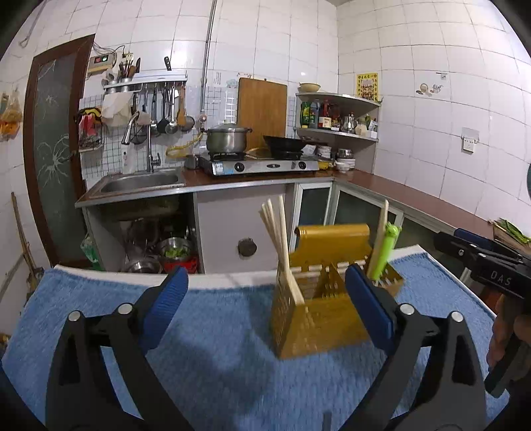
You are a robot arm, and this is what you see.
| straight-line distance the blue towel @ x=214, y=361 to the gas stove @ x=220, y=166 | 0.919 metres |
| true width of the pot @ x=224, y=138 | 0.232 metres |
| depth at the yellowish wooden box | 0.198 metres |
